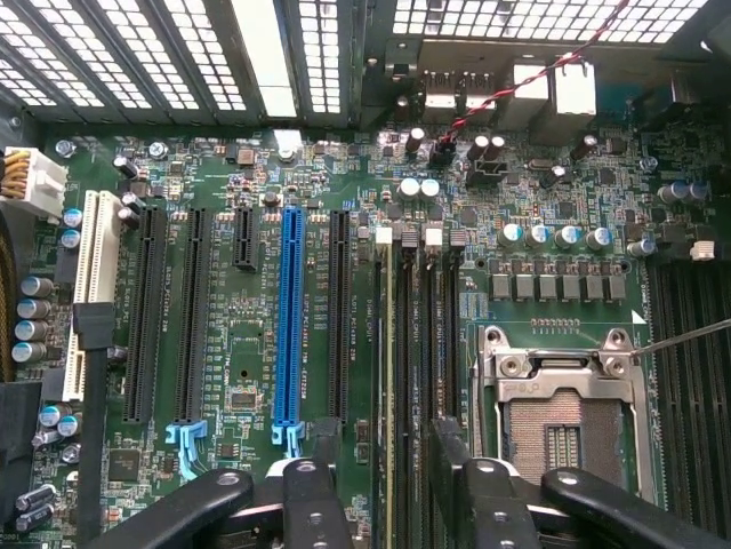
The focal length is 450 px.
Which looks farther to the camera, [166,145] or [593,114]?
[166,145]

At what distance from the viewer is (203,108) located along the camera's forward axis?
0.635 ft

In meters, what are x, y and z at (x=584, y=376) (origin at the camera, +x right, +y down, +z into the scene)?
(0.093, 0.041, 0.189)

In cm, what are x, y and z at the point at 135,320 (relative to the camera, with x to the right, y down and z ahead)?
(-9.5, 1.7, 18.5)

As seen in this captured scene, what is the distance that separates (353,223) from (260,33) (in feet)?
0.273

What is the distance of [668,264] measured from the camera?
0.197 m

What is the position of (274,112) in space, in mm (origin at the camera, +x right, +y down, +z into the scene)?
(-40, -74, 198)

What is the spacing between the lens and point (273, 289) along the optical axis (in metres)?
0.197

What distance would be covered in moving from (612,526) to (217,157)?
19.6 centimetres

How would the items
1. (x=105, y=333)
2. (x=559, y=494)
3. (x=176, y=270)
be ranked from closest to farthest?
(x=559, y=494)
(x=105, y=333)
(x=176, y=270)

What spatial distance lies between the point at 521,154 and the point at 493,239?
44 mm

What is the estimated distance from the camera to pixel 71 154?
202mm

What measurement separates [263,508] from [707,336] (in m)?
0.202

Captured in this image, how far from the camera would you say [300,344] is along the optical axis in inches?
7.56

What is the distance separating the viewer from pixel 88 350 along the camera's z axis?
6.69 inches

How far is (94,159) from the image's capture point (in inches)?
7.98

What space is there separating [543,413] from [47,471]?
8.11 inches

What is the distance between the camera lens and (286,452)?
0.174m

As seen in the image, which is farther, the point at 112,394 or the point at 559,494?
the point at 112,394

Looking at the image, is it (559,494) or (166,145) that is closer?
(559,494)

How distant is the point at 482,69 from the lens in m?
0.195

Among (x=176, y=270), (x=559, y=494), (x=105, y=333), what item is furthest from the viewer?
(x=176, y=270)
